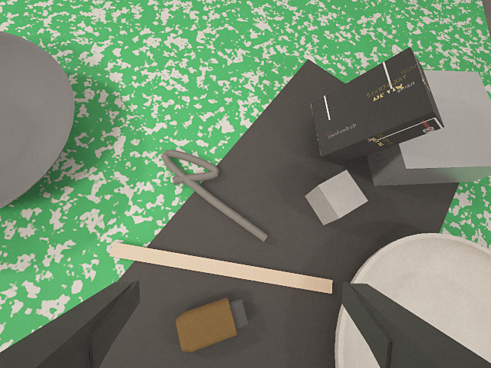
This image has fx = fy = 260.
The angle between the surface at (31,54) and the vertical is 33 degrees.
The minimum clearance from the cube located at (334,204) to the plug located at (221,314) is 9.3 cm.
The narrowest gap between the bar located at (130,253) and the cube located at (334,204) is 4.4 cm.
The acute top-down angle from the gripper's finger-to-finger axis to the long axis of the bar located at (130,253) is 9 degrees.
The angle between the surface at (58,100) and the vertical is 46 degrees.
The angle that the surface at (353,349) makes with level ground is 23 degrees.
